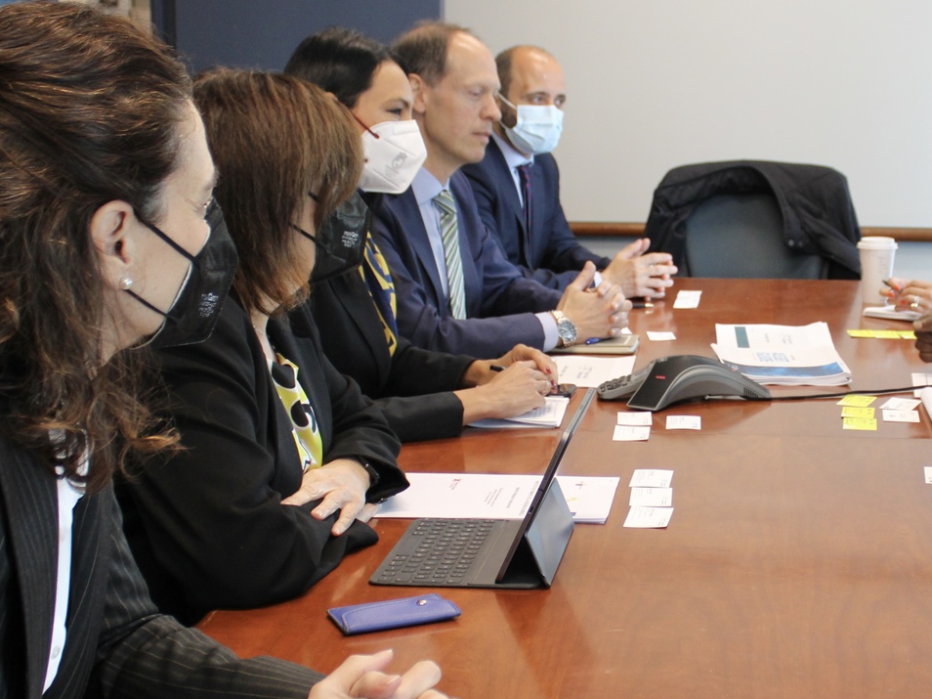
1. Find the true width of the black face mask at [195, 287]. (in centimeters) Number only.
11.5
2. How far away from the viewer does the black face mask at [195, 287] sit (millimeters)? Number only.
1379
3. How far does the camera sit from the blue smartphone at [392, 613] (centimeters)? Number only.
162.1
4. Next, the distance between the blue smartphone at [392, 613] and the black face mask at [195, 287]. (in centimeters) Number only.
38.8
